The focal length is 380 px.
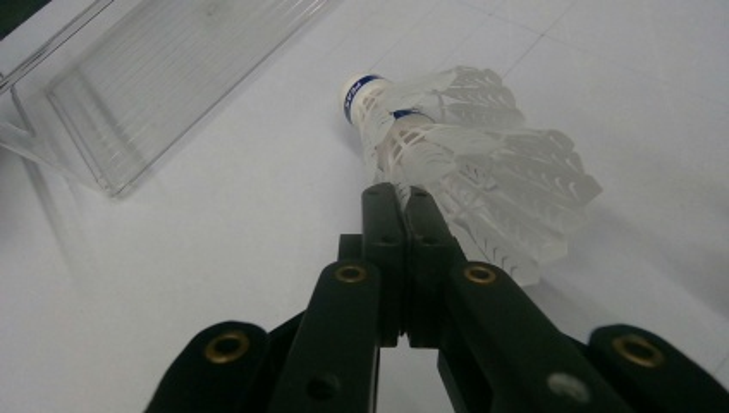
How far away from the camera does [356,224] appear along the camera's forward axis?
16.6 cm

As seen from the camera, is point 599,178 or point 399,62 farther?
point 399,62

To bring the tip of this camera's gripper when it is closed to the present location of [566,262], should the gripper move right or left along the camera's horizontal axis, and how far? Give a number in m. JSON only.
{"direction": "right", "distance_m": 0.063}

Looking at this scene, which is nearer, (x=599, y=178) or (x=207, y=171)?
(x=599, y=178)

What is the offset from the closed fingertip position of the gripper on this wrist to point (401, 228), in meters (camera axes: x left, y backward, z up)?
(0.000, 0.026, 0.002)

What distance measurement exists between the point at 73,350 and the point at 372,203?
182 millimetres

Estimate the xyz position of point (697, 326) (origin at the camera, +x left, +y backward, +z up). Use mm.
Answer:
(-106, -118, -38)

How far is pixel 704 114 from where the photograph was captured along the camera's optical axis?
0.144 metres

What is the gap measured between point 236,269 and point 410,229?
11.5cm

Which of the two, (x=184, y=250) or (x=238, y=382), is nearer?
(x=238, y=382)

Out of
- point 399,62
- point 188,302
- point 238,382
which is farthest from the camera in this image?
point 399,62

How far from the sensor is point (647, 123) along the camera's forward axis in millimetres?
148

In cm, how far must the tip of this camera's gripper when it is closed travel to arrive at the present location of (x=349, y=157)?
7.7

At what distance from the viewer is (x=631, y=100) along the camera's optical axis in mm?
154

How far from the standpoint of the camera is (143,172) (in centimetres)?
21.7

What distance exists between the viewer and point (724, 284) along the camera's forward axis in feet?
0.395

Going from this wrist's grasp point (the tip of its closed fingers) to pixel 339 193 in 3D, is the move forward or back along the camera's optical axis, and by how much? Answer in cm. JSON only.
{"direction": "forward", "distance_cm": 6.2}

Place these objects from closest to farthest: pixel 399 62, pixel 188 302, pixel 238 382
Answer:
pixel 238 382 → pixel 188 302 → pixel 399 62

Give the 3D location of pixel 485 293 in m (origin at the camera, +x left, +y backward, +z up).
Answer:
(-0.022, -0.067, -0.016)

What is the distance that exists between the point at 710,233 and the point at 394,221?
0.388 feet

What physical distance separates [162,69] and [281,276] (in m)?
0.180

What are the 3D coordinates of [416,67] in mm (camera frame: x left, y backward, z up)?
(-27, -193, 71)

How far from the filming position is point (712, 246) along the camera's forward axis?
0.411 ft

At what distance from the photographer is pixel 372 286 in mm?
69

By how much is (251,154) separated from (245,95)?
4.4cm

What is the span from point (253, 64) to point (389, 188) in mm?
160

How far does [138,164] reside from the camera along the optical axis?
22.0 cm
